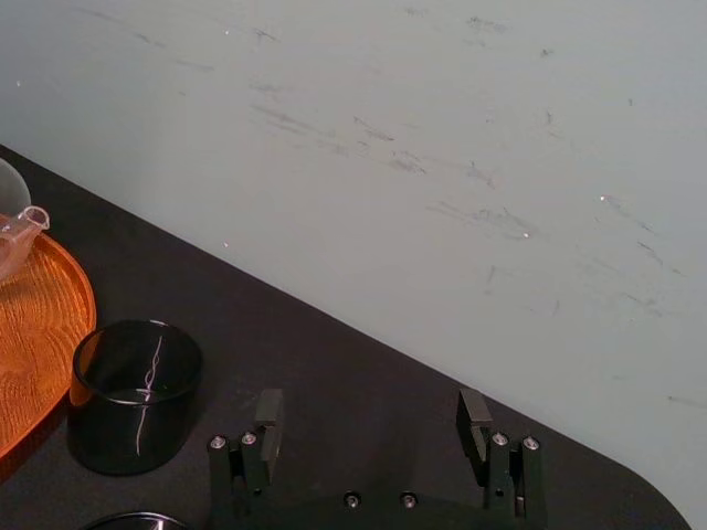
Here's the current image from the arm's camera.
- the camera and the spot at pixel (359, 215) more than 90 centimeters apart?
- nope
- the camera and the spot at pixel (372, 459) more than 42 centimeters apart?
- nope
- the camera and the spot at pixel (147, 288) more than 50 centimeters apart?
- nope
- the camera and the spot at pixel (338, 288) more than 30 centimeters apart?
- yep
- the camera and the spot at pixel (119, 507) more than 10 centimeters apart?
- yep
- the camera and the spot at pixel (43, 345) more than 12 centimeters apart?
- yep
